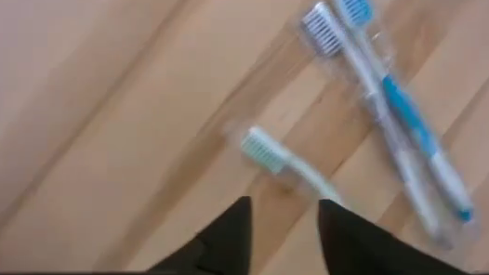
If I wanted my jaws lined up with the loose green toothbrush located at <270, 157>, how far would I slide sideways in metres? 0.002 left
